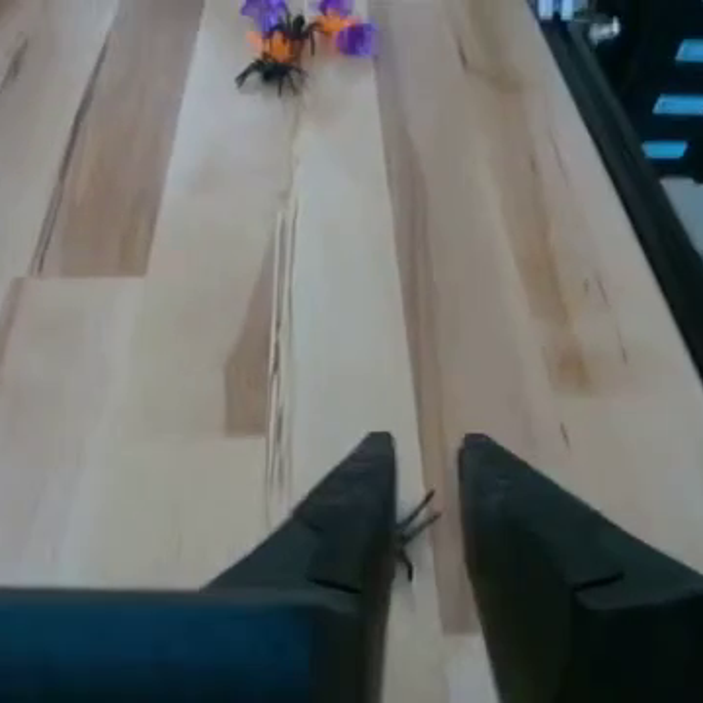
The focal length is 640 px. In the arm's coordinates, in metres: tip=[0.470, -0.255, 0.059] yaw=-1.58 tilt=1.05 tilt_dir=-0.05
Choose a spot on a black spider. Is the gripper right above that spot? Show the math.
Black spider: pixel (413, 528)
Spot straight below the gripper: (399, 598)
Gap right in the picture ~ 0.004 m
Gap up in the picture ~ 0.018 m
Picture right, in the arm's axes = (cos(yaw), sin(yaw)) = (cos(-1.58), sin(-1.58)) = (-0.009, -1.000)
Picture up, in the arm's axes = (-sin(yaw), cos(yaw)) = (1.000, -0.009)
Move = gap right * picture right + gap up * picture up = 0.004 * (-0.009, -1.000) + 0.018 * (1.000, -0.009) = (0.018, -0.004) m
Goal = tip + move = (0.470, -0.255) + (0.018, -0.004) = (0.488, -0.259) m
Distance to move = sqrt(0.018**2 + (-0.004)**2) = 0.018 m
Lined up (within 0.02 m)? 0.018 < 0.02, so yes
